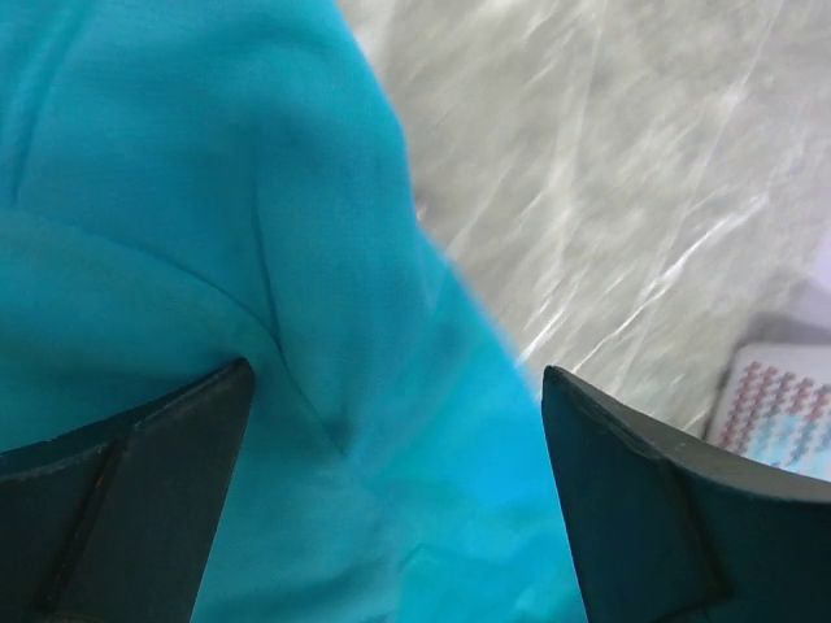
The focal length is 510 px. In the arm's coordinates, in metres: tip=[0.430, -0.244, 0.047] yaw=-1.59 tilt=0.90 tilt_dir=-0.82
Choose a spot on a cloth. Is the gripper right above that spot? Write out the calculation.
Cloth: at (205, 201)
Going straight down, the gripper lands at: (349, 352)
Offset right in the image ≈ -0.038 m
Offset up in the image ≈ 0.049 m
Image right, in the arm's axes = (cos(yaw), sin(yaw)) = (cos(-1.59), sin(-1.59)) = (-0.019, -1.000)
Image up, in the arm's axes = (-sin(yaw), cos(yaw)) = (1.000, -0.019)
Move = offset right × image right + offset up × image up = -0.038 × (-0.019, -1.000) + 0.049 × (1.000, -0.019) = (0.050, 0.037) m
Goal = tip + move = (0.430, -0.244) + (0.050, 0.037) = (0.480, -0.207) m
Distance to move = √(0.050² + 0.037²) = 0.062 m
Lined up (within 0.02 m)? 0.062 ≥ 0.02, so no
